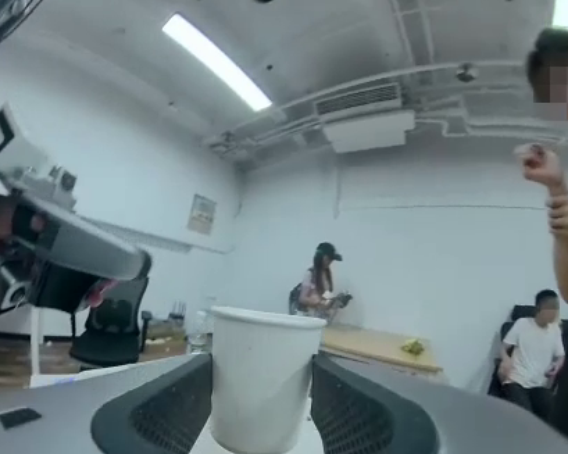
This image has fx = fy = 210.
Q1. How far does the surface at (x=433, y=357) sit from the surface at (x=131, y=160)?
1. 3.49 meters
2. 6.96 meters
A1. 1. 3.49 meters

Q2. Now find how far the surface at (x=164, y=283) is from the surface at (x=390, y=152).
1. 3.35 meters
2. 1.57 meters
3. 0.35 meters
4. 0.74 meters
A2. 1. 3.35 meters

Q3. Has the surface at (x=131, y=160) got more than 0.98 meters of space between it and the camera?
1. No
2. Yes
A3. 2. Yes

Q4. Let me know the depth of the surface at (x=433, y=357).
1. 0.69 meters
2. 2.89 meters
3. 1.11 meters
4. 1.79 meters
A4. 3. 1.11 meters

Q5. Give the 3D distance separating the surface at (x=234, y=168) and the surface at (x=193, y=154).
1. 0.51 meters
2. 0.81 meters
A5. 2. 0.81 meters

